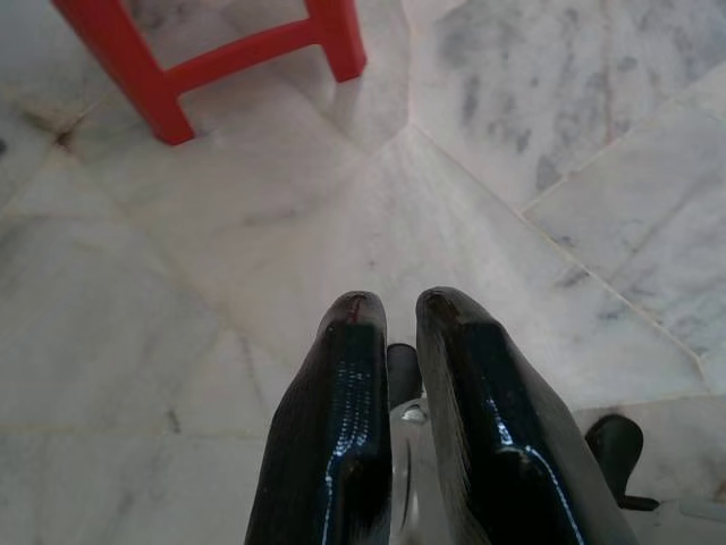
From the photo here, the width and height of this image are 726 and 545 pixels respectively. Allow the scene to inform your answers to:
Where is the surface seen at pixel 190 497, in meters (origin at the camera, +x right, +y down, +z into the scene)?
(-0.249, 0.314, 0.643)

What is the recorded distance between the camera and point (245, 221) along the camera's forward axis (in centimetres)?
70.2

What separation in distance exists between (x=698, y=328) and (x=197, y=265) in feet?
2.419

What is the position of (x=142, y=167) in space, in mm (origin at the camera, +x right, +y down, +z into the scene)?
(-381, -182, 774)

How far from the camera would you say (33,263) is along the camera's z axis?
0.774 meters

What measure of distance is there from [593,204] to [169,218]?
65.6 centimetres

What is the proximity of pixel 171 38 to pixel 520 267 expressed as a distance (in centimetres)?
69.7

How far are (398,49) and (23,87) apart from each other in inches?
26.58

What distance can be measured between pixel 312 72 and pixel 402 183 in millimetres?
234

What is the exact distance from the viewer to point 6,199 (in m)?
0.799

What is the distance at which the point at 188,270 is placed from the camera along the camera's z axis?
699mm

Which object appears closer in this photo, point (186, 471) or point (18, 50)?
point (186, 471)

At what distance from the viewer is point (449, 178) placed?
27.04 inches

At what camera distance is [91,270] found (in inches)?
29.22

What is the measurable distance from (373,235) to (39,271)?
57.3 centimetres

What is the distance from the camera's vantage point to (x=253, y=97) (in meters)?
0.739

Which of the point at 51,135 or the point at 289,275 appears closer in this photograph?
the point at 289,275

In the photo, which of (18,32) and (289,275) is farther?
(18,32)

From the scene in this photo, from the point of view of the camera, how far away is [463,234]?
67.4cm

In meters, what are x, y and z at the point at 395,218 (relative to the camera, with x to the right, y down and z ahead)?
(0.042, -0.083, 0.680)

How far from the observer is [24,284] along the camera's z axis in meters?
0.766
